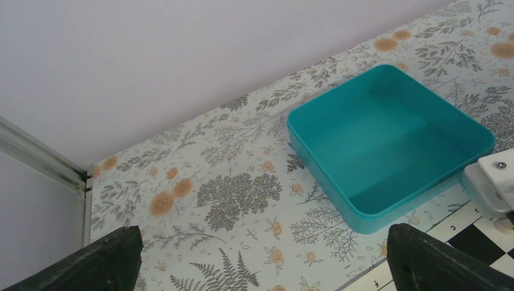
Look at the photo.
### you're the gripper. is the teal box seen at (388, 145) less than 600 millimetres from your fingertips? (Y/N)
Y.

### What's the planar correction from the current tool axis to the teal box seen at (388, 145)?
181 millimetres right, then 87 millimetres down.

